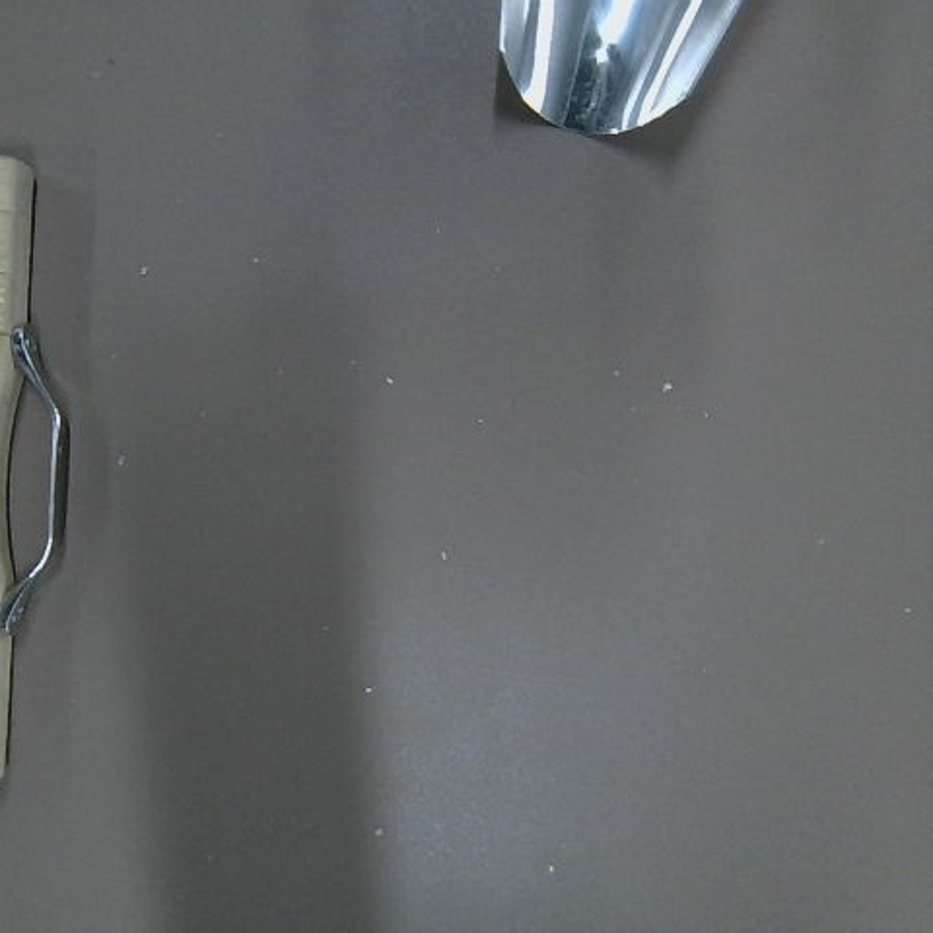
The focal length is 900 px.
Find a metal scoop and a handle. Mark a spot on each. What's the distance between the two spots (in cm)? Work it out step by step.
Metal scoop: at (599, 67), depth ≈ 31.6 cm
Handle: at (26, 348), depth ≈ 34.0 cm
Offset across the image ≈ 23.2 cm
Depth offset = 34.0 − 31.6 = 2.4 cm
Distance = √(offset across the image² + depth offset²) = √(23.2² + 2.4²) = 23.3 cm
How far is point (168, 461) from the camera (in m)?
0.35
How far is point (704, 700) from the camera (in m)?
0.34
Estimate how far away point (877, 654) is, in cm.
33.7
